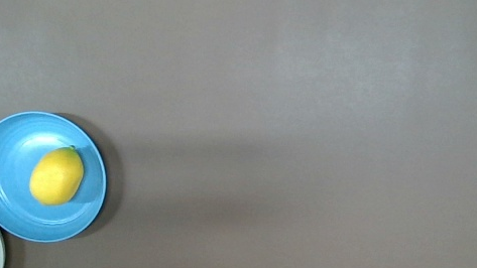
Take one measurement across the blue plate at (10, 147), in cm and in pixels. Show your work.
Real span ~ 19.8 cm
Edge pixels: (39, 112), (39, 241)
Apparent span = 241 - 112 = 129 px
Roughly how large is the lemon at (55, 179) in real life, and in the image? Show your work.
Real span ~ 8.4 cm
Edge pixels: (36, 199), (79, 155)
Apparent span = sqrt((79 - 36)**2 + (199 - 155)**2) = 62 px
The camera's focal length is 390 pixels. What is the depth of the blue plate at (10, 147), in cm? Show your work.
Depth = focal length * real span / apparent span = 390 * 19.8 / 129 = 59.9 cm
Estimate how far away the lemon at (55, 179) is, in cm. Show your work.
Depth = focal length * real span / apparent span = 390 * 8.4 / 62 = 52.8 cm
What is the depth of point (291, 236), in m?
0.617
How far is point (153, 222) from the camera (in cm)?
62.0
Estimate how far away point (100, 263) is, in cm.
63.3
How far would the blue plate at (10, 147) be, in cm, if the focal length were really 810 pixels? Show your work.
Depth = focal length * real span / apparent span = 810 * 19.8 / 129 = 124.3 cm
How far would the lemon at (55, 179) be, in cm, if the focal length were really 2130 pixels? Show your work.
Depth = focal length * real span / apparent span = 2130 * 8.4 / 62 = 288.6 cm
